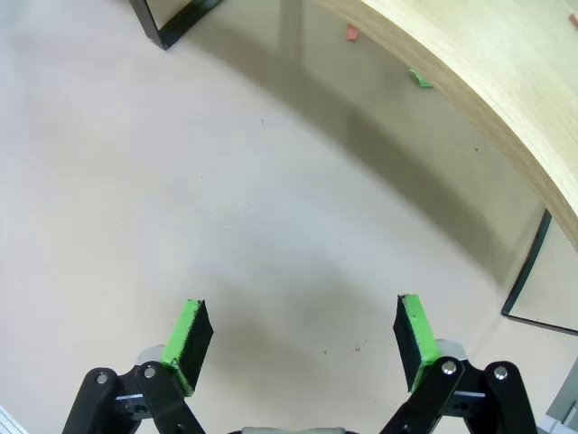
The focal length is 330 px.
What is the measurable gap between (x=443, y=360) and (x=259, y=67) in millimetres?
246

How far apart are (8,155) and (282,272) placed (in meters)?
0.280

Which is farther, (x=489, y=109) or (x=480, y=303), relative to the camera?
(x=480, y=303)

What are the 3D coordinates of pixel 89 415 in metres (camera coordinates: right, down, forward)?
(-0.057, 0.054, 0.069)

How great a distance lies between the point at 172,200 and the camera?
0.237m

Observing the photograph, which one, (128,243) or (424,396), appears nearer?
(424,396)

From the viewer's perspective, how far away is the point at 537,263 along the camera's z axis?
0.869 ft

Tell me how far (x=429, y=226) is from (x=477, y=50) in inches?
7.00

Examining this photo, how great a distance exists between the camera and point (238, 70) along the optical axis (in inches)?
9.75

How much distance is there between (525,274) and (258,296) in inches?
10.09

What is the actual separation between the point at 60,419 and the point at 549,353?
1.676ft

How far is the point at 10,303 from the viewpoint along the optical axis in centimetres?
21.6

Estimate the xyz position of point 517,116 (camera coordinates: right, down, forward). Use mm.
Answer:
(85, -40, 97)

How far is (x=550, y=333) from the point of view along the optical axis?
263 mm

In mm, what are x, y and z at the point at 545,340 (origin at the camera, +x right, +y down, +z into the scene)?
(280, 127, 262)

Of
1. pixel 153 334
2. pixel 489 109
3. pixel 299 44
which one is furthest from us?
pixel 299 44

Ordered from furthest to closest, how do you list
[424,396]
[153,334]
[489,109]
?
1. [153,334]
2. [489,109]
3. [424,396]

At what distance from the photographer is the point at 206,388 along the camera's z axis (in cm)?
23.0

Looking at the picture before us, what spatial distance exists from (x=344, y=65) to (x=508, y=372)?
0.839ft

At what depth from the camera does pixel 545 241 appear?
0.268 metres

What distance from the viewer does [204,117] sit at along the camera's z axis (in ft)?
0.796

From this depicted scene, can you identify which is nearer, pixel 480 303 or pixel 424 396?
pixel 424 396

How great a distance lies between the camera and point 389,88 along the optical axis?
0.851 feet
